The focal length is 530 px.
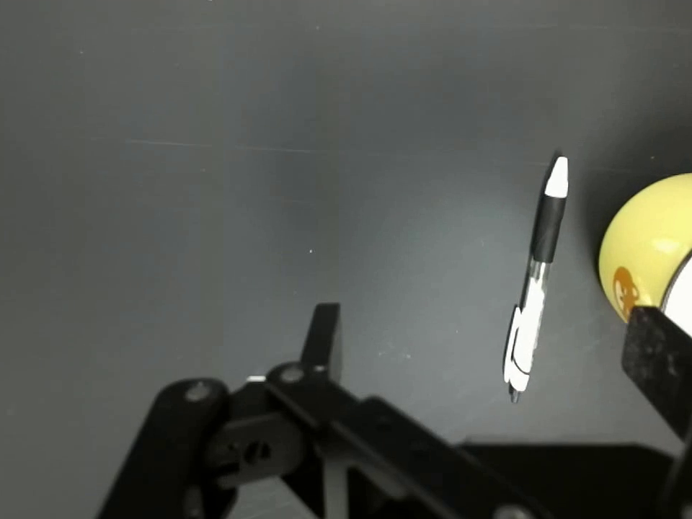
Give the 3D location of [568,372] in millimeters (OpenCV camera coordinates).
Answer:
(128, 65, 294)

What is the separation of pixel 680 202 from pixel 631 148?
0.164 feet

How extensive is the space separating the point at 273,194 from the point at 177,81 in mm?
71

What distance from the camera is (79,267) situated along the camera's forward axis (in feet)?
1.011

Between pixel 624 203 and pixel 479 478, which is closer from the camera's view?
pixel 479 478

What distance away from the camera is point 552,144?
0.847 feet

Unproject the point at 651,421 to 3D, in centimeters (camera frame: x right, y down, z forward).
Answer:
(18.0, 9.5, 29.8)

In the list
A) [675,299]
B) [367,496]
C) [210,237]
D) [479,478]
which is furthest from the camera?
[210,237]

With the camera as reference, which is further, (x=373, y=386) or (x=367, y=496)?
(x=373, y=386)

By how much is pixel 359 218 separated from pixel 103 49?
5.91 inches

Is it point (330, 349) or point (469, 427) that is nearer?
point (330, 349)

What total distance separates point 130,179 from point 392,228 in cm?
14.0

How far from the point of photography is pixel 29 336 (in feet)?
1.067

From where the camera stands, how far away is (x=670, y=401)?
0.422 ft

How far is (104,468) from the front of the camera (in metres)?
0.349

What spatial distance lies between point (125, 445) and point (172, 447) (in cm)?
28.3

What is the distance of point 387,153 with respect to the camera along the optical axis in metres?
0.269

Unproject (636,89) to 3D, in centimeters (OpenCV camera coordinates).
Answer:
(14.0, -8.2, 24.6)

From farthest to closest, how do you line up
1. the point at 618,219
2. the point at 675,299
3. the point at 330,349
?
1. the point at 618,219
2. the point at 675,299
3. the point at 330,349

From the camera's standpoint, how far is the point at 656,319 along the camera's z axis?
13.7 centimetres

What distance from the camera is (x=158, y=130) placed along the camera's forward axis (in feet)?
0.916

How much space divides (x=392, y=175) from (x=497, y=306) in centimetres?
9.3

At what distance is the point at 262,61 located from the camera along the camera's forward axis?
263 mm
